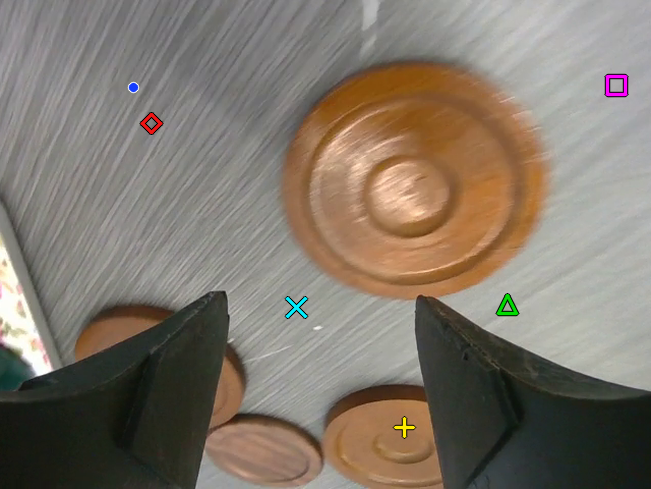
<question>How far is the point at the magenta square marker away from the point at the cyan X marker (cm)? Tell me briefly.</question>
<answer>17.6 centimeters</answer>
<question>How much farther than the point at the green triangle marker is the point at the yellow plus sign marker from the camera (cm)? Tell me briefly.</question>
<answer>Something like 5.9 centimeters.</answer>
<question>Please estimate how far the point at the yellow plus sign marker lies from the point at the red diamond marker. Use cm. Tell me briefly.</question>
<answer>It comes to 23.2 centimeters.</answer>
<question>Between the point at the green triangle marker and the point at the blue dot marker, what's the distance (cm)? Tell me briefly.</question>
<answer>My estimate is 20.2 centimeters.</answer>
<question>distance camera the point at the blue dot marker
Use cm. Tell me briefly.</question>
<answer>Looks like 18.2 centimeters.</answer>
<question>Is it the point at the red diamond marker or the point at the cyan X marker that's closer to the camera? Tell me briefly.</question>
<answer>The point at the red diamond marker is nearer the lens.</answer>
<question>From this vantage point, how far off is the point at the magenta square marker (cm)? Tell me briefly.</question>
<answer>Estimated at 15.9 centimeters.</answer>
